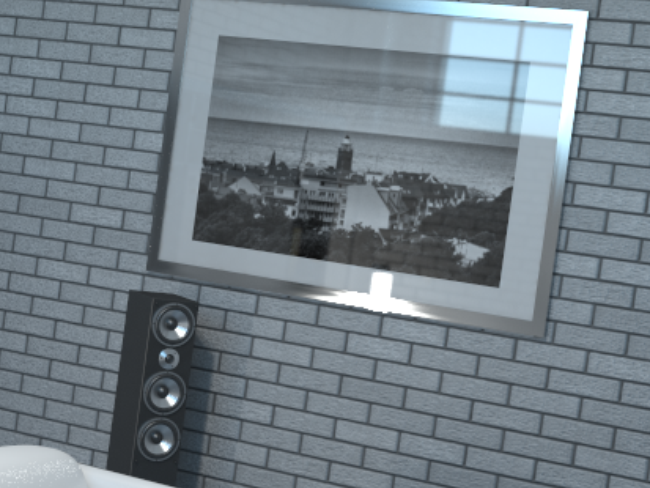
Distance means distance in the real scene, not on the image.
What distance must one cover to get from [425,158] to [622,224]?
69 centimetres

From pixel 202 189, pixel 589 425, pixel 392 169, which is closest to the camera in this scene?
pixel 589 425

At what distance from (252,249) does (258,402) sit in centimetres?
52

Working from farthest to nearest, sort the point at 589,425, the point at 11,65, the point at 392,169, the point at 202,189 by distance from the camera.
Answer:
1. the point at 11,65
2. the point at 202,189
3. the point at 392,169
4. the point at 589,425

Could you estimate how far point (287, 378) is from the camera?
4.70 m

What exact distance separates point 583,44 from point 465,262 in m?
0.77

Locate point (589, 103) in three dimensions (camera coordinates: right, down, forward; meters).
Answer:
(0.81, -0.43, 4.23)

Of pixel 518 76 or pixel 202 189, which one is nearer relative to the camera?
pixel 518 76

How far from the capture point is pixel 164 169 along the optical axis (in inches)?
195

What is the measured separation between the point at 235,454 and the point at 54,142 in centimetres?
134

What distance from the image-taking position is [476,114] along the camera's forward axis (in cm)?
439

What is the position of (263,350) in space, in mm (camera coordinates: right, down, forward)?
(-204, 359, 4748)

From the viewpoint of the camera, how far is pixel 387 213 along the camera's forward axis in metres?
4.53

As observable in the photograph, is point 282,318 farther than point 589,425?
Yes

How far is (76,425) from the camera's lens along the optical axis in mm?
5106

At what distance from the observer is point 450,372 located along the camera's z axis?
4.42 metres

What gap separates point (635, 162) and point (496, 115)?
474 millimetres

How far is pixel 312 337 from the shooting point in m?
4.66

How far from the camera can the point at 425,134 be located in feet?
14.7

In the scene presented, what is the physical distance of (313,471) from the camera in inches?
183

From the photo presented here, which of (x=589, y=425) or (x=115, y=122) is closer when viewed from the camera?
(x=589, y=425)

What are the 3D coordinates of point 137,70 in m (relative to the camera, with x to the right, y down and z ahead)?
(-0.66, -0.62, 5.03)

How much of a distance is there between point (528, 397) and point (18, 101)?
225cm
